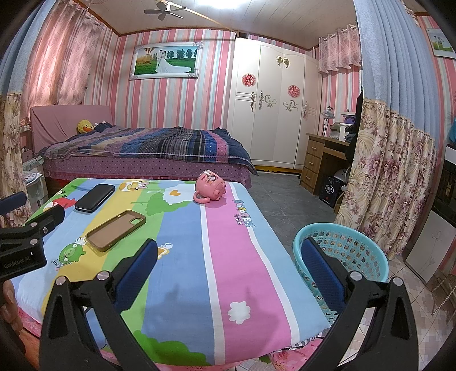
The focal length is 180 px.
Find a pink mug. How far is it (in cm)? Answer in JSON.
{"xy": [209, 186], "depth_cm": 49.5}
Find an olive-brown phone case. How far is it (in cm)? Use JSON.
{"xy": [107, 235], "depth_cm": 30.3}
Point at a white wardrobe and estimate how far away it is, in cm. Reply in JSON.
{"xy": [276, 84], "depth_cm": 232.0}
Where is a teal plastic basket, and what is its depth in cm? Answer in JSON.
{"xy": [355, 250], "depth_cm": 36.8}
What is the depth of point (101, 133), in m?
1.917
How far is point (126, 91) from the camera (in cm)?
253.2
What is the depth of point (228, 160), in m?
1.237
